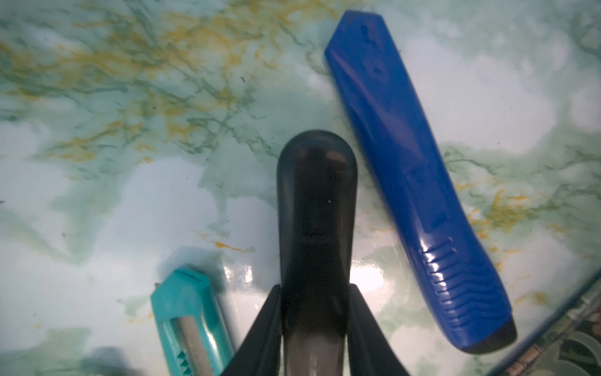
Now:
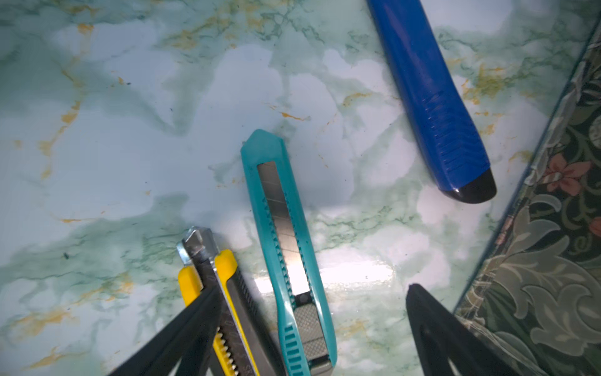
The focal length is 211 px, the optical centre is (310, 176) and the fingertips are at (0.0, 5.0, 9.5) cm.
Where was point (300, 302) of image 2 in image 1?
out of view
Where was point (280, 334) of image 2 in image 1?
out of view
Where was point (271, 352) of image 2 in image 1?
out of view
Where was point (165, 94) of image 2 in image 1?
[54, 216]
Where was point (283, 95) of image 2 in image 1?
[218, 221]
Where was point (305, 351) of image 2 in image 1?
out of view
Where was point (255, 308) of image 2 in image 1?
out of view
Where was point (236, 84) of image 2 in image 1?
[153, 207]
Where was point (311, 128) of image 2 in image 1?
[254, 260]
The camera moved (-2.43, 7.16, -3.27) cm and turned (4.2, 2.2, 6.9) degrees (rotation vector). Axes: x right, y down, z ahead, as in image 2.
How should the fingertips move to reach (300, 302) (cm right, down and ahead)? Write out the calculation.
In image 1: out of view, so can't triangulate
Depth ≈ 12.5 cm
Right of the camera ≈ -0.6 cm
Down from the camera ≈ 7.0 cm
Offset = (right, down, depth) - fingertips = (-0.6, 7.0, 12.5) - (0.0, 5.0, 9.5) = (-0.6, 2.0, 3.0) cm
Would the fingertips close on that exact spot? no
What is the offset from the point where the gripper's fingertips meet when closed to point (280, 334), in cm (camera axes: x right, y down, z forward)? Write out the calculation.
In image 1: out of view, so can't triangulate
Depth ≈ 12.8 cm
Right of the camera ≈ -1.8 cm
Down from the camera ≈ 9.0 cm
Offset = (right, down, depth) - fingertips = (-1.8, 9.0, 12.8) - (0.0, 5.0, 9.5) = (-1.8, 4.0, 3.3) cm
Would the fingertips close on that exact spot? no
